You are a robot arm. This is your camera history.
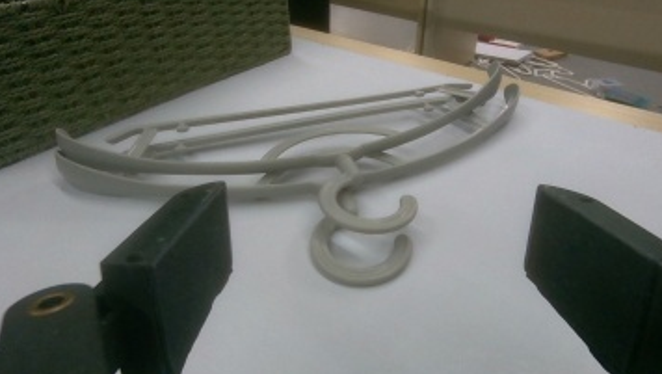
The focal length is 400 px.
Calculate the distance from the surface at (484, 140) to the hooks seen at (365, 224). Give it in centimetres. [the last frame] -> Around 17.7 centimeters.
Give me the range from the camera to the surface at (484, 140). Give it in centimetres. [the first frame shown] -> About 36.0 centimeters from the camera.
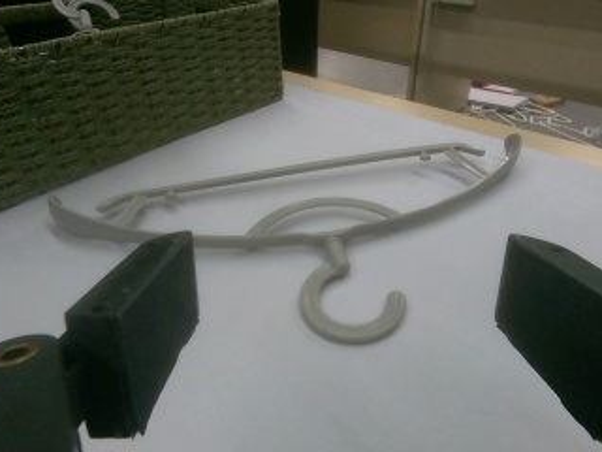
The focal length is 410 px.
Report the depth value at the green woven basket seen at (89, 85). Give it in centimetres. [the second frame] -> The camera is 36.5 centimeters from the green woven basket seen at (89, 85).
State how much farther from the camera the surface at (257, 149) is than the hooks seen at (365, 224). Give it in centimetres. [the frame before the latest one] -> Depth difference is 11.5 centimeters.
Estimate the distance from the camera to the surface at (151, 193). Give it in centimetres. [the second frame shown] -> Roughly 35.7 centimeters.
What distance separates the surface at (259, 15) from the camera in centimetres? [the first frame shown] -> I'd estimate 48.7 centimeters.
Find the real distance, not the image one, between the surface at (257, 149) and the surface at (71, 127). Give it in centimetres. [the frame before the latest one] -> They're about 17.3 centimeters apart.
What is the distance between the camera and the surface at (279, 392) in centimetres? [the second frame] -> I'd say 20.9 centimeters.
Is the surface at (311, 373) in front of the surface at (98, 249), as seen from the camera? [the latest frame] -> yes
